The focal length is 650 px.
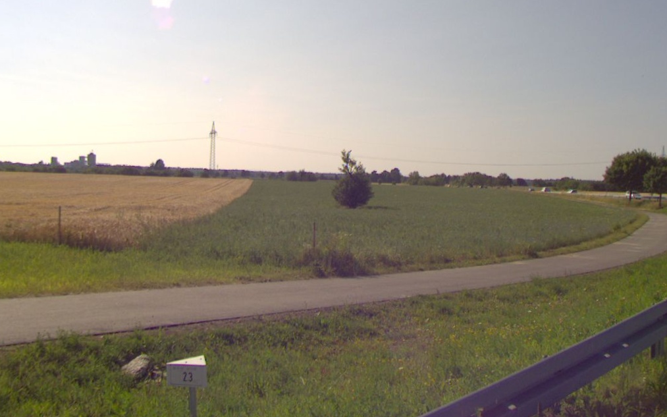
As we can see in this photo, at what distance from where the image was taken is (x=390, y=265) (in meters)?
19.3

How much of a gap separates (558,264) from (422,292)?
11.7m

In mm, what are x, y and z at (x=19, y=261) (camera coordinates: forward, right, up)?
(14636, -7272, -1178)

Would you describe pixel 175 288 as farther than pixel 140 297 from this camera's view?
Yes

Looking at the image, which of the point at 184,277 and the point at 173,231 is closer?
the point at 184,277

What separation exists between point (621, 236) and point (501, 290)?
31.5m

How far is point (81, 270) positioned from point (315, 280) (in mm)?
5130

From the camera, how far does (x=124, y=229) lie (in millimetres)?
20388

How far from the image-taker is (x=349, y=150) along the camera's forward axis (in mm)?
76483

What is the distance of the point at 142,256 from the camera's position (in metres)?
16.9

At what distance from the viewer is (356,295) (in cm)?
1252

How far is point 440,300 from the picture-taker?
12.2 metres

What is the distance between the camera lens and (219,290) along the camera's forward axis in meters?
12.2

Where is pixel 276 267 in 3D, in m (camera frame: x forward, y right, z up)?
(16.65, -1.47, -1.44)

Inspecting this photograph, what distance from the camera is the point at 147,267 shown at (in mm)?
14571

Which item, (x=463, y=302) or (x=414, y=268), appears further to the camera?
(x=414, y=268)

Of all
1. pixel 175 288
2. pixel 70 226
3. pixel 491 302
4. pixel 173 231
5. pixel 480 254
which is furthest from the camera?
pixel 480 254

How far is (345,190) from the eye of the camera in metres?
75.2

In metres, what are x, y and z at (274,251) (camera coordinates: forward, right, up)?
(17.80, -1.62, -1.14)

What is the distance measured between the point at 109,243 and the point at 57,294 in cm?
836

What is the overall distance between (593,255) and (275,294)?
1944 cm

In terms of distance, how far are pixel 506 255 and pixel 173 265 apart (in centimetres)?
1382

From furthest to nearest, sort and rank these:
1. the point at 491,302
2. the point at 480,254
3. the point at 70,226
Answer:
the point at 480,254
the point at 70,226
the point at 491,302
